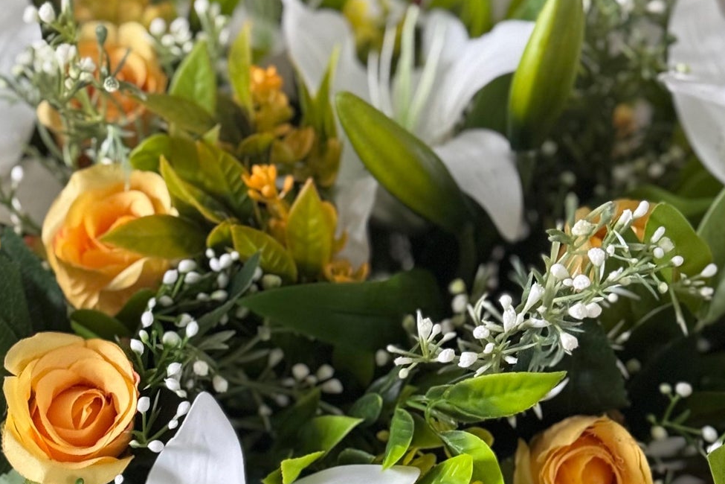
From the viewpoint of this photo, the surface at (574, 474) is 50.6 centimetres away.
Behind the surface at (88, 451), at a greater camera distance, sits the green seed pod at (548, 65), by 9.3 centimetres.
Straight-line distance, the green seed pod at (548, 65) to the white gypsophila sprig at (558, 297): 13.8 centimetres.
Weighing the white gypsophila sprig at (558, 297) against the surface at (571, 2) for camera distance, the nearer is the white gypsophila sprig at (558, 297).
